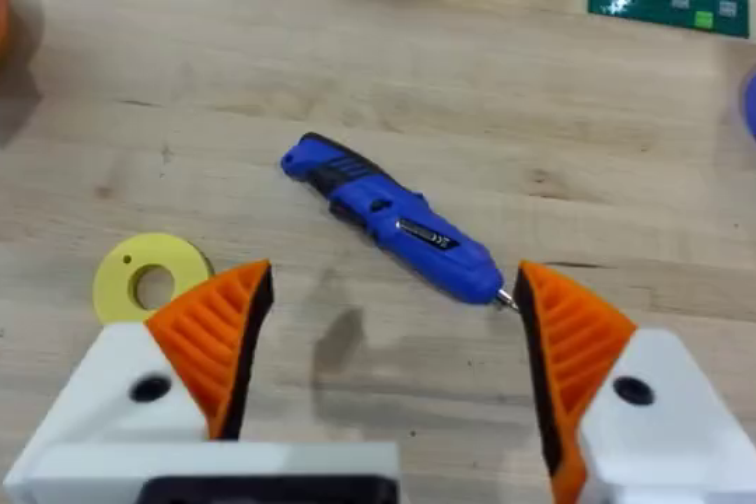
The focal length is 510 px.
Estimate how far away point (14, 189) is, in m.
0.432
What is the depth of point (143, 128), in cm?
45.1
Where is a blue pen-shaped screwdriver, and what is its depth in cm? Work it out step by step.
Location: (394, 223)
Endpoints: (384, 248), (422, 196)
Apparent span = √((422 − 384)² + (248 − 196)²) = 64 px
Actual span ≈ 5.2 cm
Depth = focal length × actual span ÷ apparent span = 510 × 5.2 ÷ 64 = 41.4 cm
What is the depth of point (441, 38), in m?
0.488
